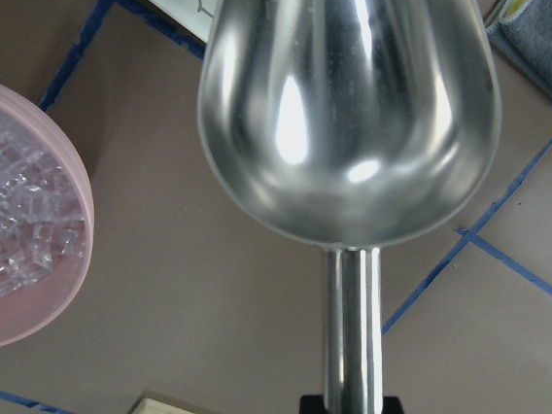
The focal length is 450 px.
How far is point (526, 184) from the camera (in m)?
0.459
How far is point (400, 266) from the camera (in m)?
0.474
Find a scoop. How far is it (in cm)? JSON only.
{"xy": [351, 110], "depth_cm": 11.7}
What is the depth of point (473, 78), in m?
0.132
